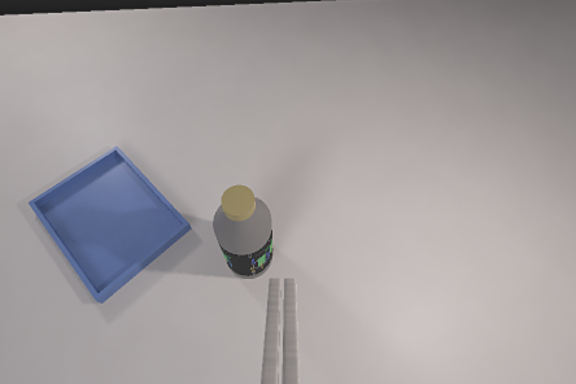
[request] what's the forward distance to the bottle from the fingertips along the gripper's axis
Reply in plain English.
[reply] 19.5 cm forward.
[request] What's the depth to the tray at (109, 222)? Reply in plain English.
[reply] 45.8 cm from the camera.
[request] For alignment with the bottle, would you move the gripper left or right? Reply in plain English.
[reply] Left.
